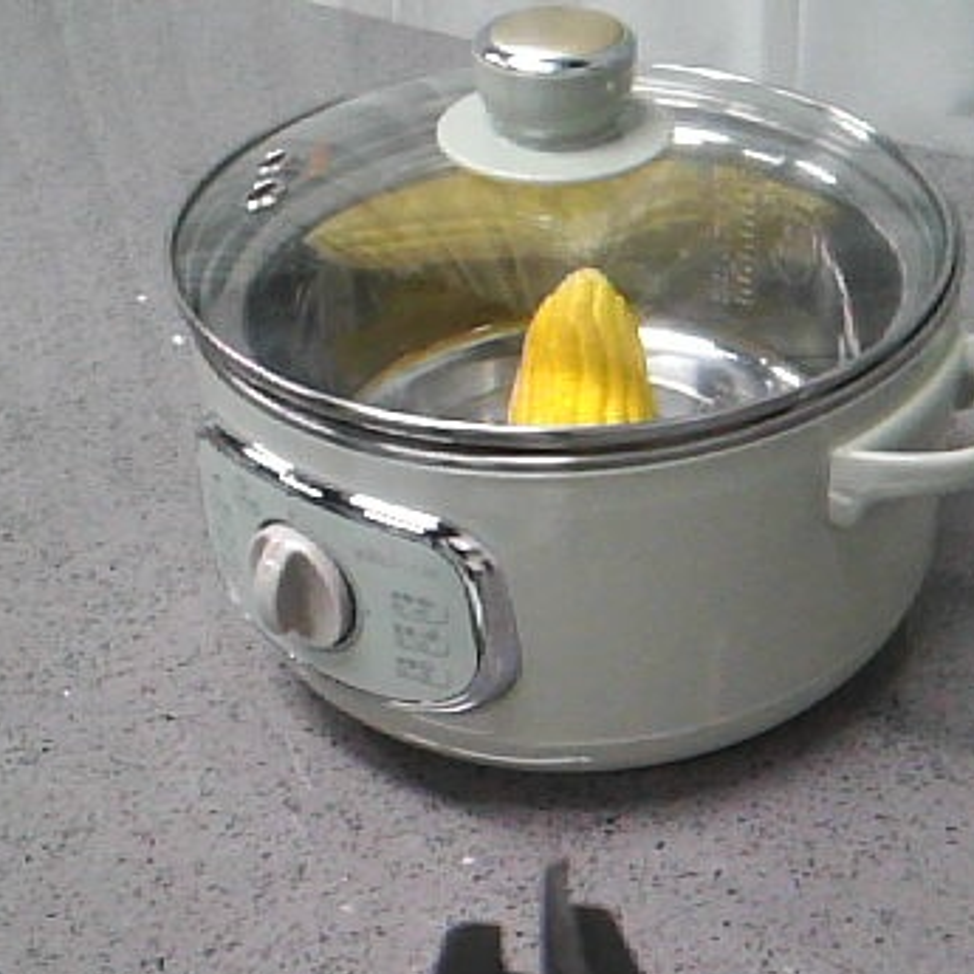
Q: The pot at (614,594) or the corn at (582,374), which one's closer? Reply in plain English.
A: the pot
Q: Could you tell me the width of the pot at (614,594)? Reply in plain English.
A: I'd put it at 9.7 inches.
